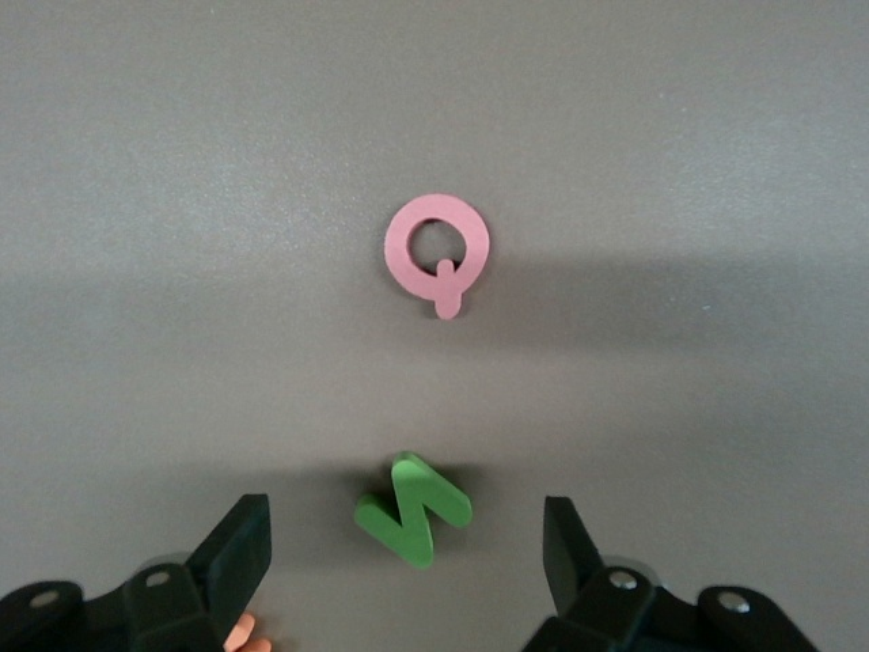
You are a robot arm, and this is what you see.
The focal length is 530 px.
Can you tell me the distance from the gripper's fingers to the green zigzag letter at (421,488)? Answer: Measured from the fingertips, the green zigzag letter at (421,488) is 16 mm away.
